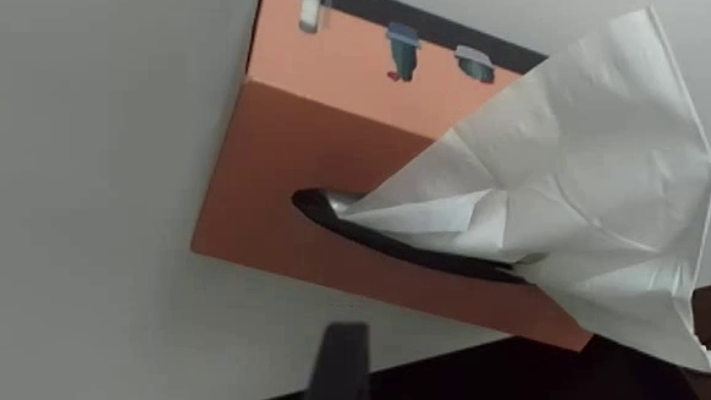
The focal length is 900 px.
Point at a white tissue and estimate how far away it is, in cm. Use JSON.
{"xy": [606, 182], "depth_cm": 39.5}
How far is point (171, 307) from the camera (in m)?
0.67
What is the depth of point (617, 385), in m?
0.78
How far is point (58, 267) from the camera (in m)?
0.64
